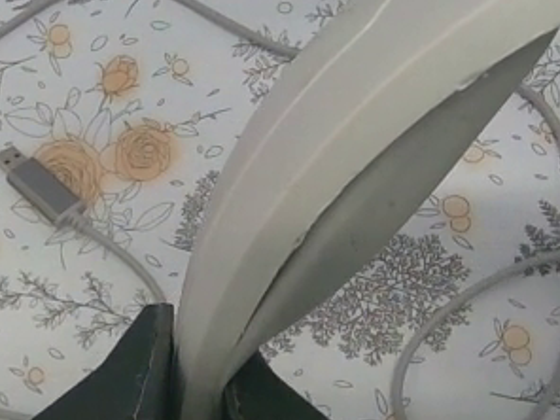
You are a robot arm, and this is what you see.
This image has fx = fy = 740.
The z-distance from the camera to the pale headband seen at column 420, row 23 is 0.092 m.
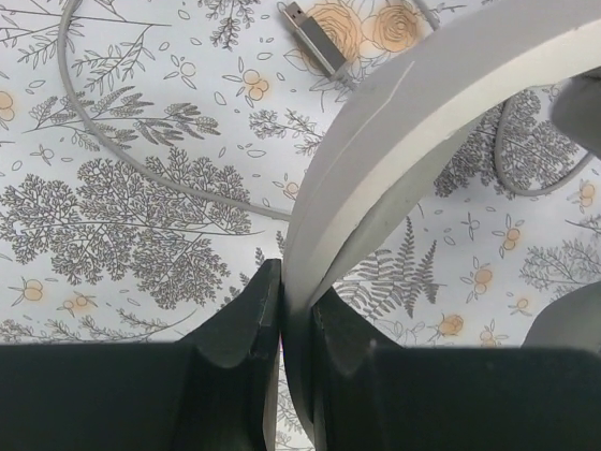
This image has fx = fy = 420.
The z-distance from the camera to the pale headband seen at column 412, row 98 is 0.090 m.
